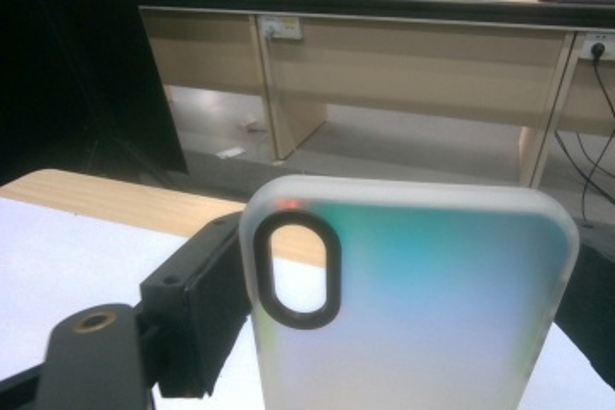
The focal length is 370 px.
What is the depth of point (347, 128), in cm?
224.0
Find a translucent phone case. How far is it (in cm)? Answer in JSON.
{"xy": [451, 255], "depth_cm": 7.6}
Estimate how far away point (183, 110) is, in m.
2.485
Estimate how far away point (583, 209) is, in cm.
159.0
